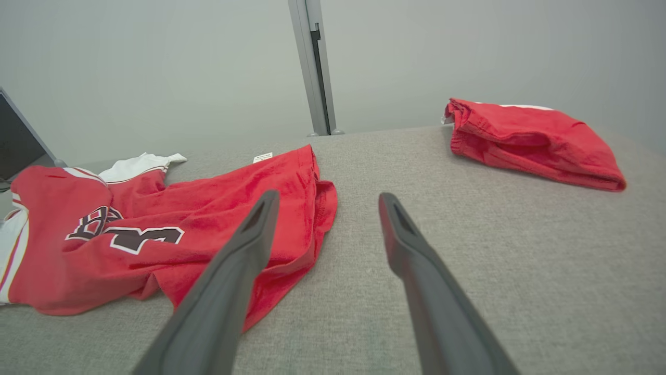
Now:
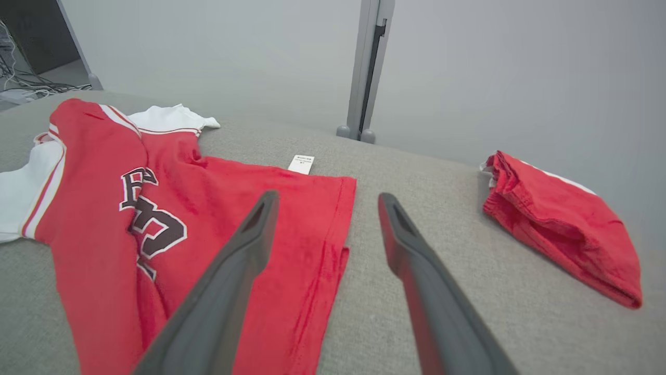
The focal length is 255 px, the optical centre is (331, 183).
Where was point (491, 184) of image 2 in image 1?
[453, 128]
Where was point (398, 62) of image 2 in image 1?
[341, 58]
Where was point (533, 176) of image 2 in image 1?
[487, 108]
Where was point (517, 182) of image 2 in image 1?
[470, 112]
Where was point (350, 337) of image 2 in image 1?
[351, 295]
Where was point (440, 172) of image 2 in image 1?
[405, 136]
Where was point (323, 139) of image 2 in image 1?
[290, 142]
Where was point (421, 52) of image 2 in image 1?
[358, 43]
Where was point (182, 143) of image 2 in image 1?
[146, 178]
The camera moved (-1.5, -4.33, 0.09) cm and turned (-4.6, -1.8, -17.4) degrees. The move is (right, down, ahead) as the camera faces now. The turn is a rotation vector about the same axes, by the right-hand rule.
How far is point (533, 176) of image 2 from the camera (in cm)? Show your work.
Match in image 1: (487, 108)
Lens distortion: small
With the camera's turn undone = (487, 108) rotated by (4.6, 1.8, 17.4) degrees = (521, 138)
Shift in y = 138 − 176 = -38 px
Pixels from centre = 138 − 183 = -45 px
Depth = (focal length × move down − pixels from centre × move ahead) / shift = (255 × (-4.33) − (-45) × 0.09) / (-38) = (-1104.15 − (-4.05)) / (-38) = -1100.1 / (-38) = 28.9 cm
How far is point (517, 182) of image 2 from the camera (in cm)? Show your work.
Match in image 1: (470, 112)
Lens distortion: small
With the camera's turn undone = (470, 112) rotated by (4.6, 1.8, 17.4) degrees = (502, 137)
Shift in y = 137 − 182 = -45 px
Pixels from centre = 137 − 183 = -46 px
Depth = (focal length × move down − pixels from centre × move ahead) / shift = (255 × (-4.33) − (-46) × 0.09) / (-45) = (-1104.15 − (-4.14)) / (-45) = -1100.01 / (-45) = 24.4 cm
